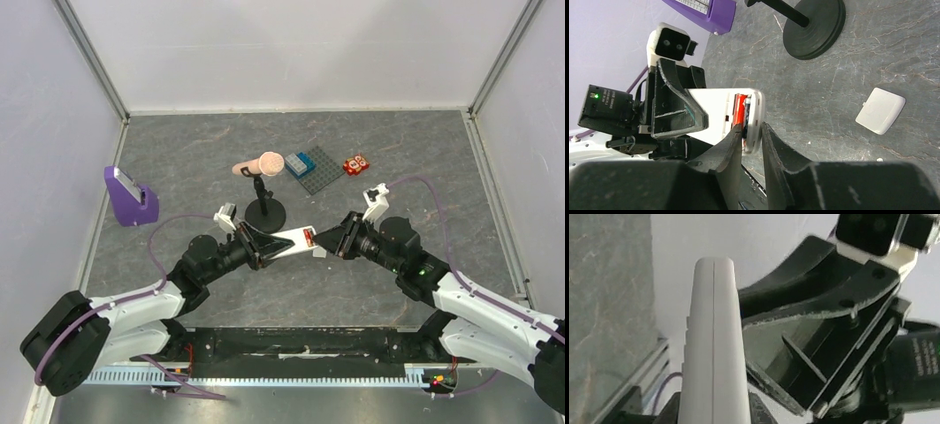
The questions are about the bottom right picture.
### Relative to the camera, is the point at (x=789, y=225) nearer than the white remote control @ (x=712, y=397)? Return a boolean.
False

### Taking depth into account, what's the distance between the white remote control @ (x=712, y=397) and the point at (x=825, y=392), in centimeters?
A straight line from the white remote control @ (x=712, y=397) to the point at (x=825, y=392) would be 15.6 centimeters long.

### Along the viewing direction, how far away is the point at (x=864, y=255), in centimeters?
The estimated depth of the point at (x=864, y=255) from the camera is 29.7 centimeters.

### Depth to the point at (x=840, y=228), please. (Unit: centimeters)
In camera coordinates, the point at (x=840, y=228) has a depth of 30.1 centimeters.

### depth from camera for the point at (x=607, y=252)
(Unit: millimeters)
The z-distance from the camera to the point at (x=607, y=252) is 491 millimeters.

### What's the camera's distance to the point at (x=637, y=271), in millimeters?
The distance between the lens and the point at (x=637, y=271) is 611 millimeters.

